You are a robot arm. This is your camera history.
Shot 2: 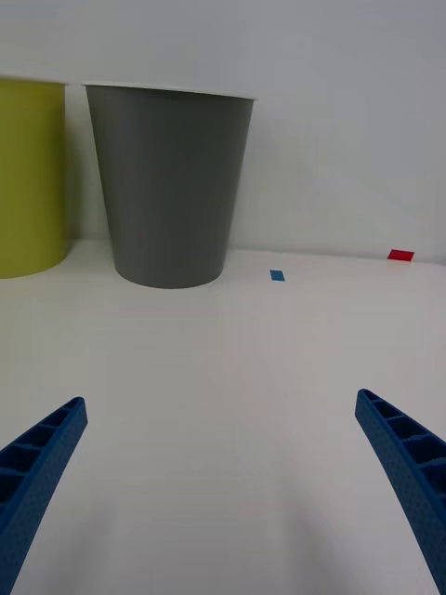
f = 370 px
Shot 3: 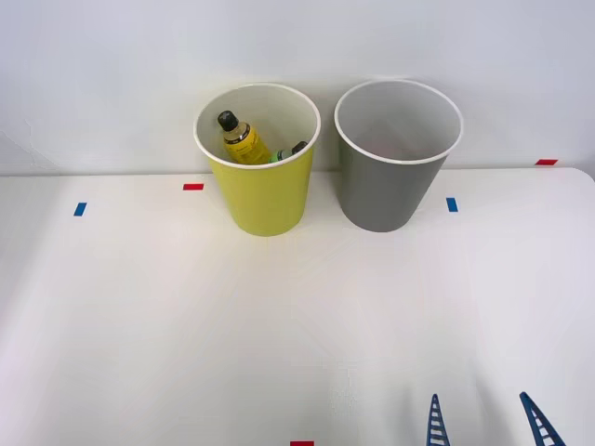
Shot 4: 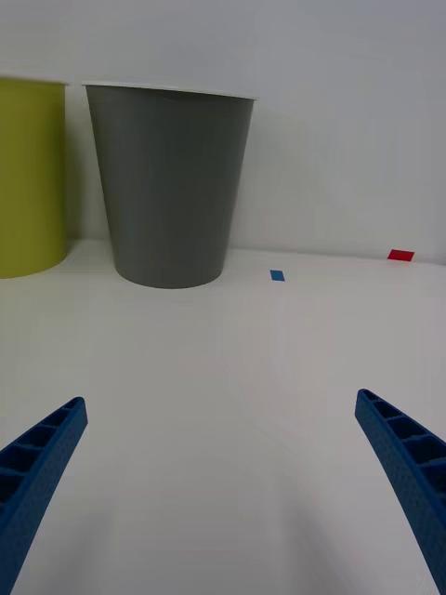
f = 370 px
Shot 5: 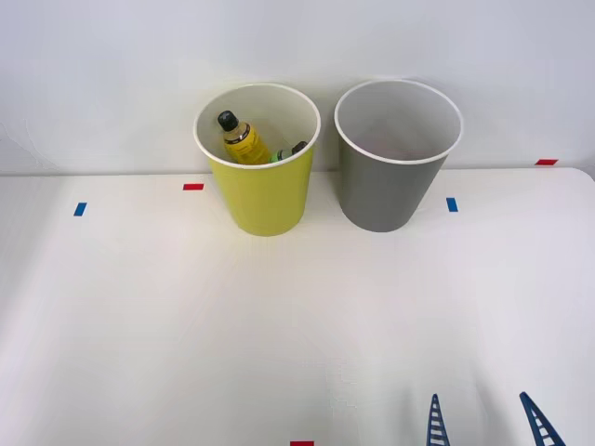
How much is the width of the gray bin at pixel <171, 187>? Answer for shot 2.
approximately 17 centimetres
